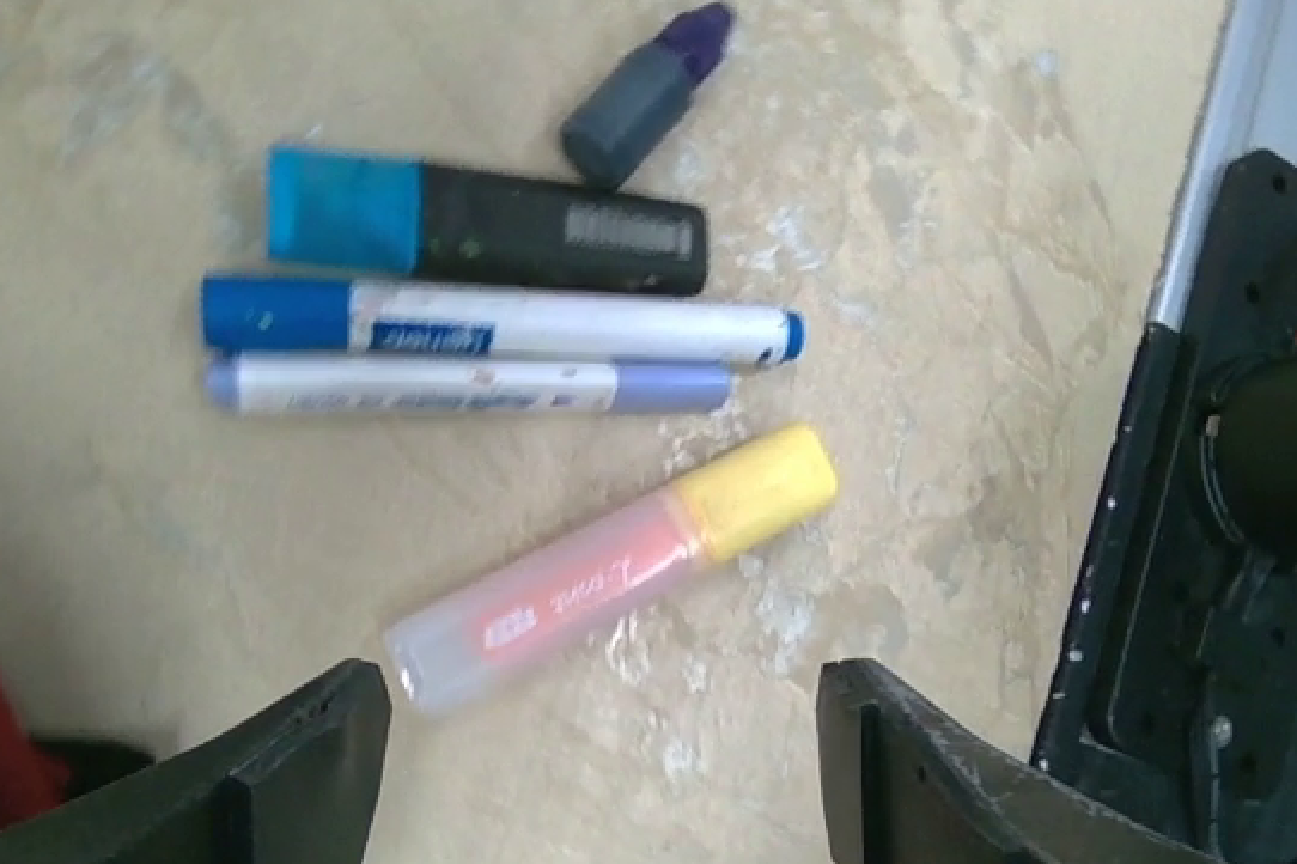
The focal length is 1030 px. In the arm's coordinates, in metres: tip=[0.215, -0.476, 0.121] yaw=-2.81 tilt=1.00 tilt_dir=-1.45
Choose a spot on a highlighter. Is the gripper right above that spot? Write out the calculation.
Highlighter: at (613, 563)
Going straight down, the gripper lands at: (503, 674)
Offset right in the picture ≈ 0.025 m
Offset up in the picture ≈ 0.026 m
Picture right, in the arm's axes = (cos(yaw), sin(yaw)) = (cos(-2.81), sin(-2.81)) = (-0.946, -0.326)
Picture up, in the arm's axes = (-sin(yaw), cos(yaw)) = (0.326, -0.946)
Move = offset right × picture right + offset up × picture up = 0.025 × (-0.946, -0.326) + 0.026 × (0.326, -0.946) = (-0.015, -0.033) m
Goal = tip + move = (0.215, -0.476) + (-0.015, -0.033) = (0.200, -0.509) m
Length of the move = √((-0.015)² + (-0.033)²) = 0.036 m
Lined up (within 0.02 m)? 0.036 ≥ 0.02, so no
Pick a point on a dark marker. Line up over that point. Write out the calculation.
Dark marker: at (635, 106)
Going straight down, the gripper lands at: (503, 674)
Offset right in the picture ≈ 0.026 m
Offset up in the picture ≈ 0.137 m
Picture right, in the arm's axes = (cos(yaw), sin(yaw)) = (cos(-2.81), sin(-2.81)) = (-0.946, -0.326)
Picture up, in the arm's axes = (-sin(yaw), cos(yaw)) = (0.326, -0.946)
Move = offset right × picture right + offset up × picture up = 0.026 × (-0.946, -0.326) + 0.137 × (0.326, -0.946) = (0.020, -0.138) m
Goal = tip + move = (0.215, -0.476) + (0.020, -0.138) = (0.235, -0.614) m
Length of the move = √(0.020² + (-0.138)²) = 0.139 m
Already lined up (within 0.02 m)? 0.139 ≥ 0.02, so no
